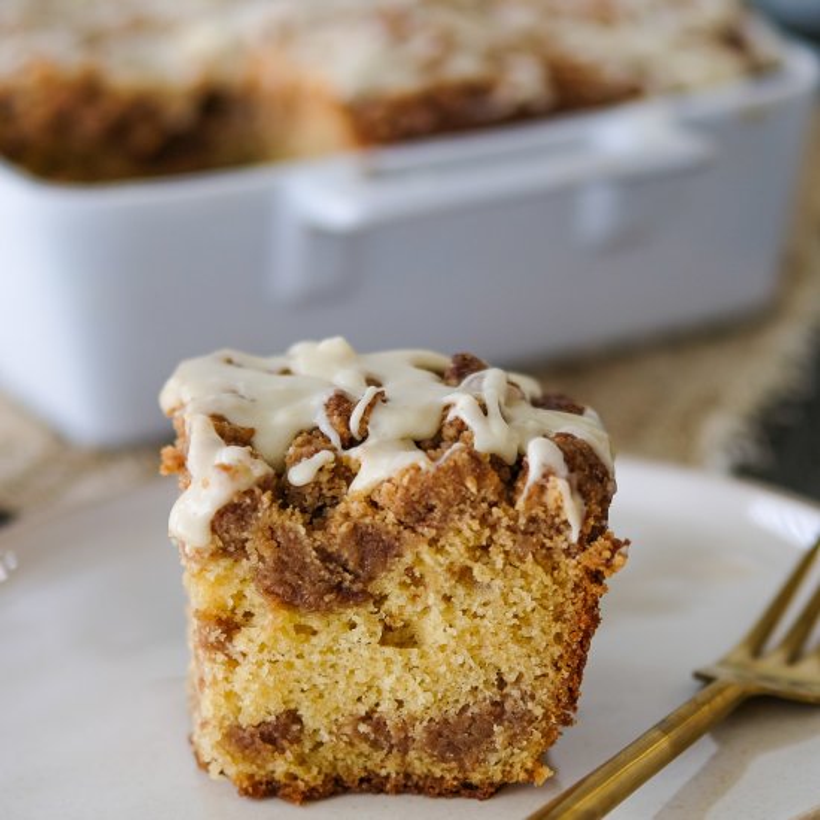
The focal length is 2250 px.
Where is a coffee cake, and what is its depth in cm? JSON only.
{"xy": [385, 567], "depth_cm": 34.9}
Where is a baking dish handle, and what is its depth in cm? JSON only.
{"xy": [492, 173], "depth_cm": 50.9}
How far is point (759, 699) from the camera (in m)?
0.379
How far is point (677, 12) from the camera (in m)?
0.588
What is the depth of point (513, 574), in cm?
34.9
